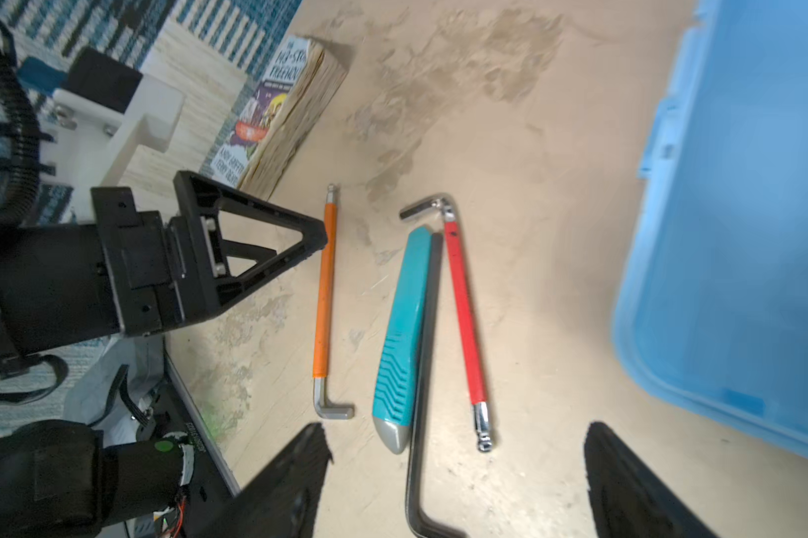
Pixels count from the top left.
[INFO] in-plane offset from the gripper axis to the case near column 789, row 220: right 17.8 cm / up 2.4 cm
